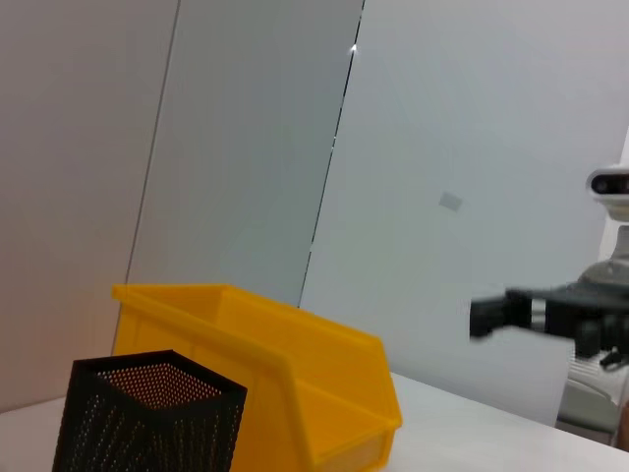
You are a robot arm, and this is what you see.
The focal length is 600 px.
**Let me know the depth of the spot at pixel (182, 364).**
About 38 cm

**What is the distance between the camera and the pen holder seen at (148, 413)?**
About 30 cm

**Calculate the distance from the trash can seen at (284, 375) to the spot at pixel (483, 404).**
About 50 cm

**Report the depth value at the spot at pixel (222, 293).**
About 60 cm

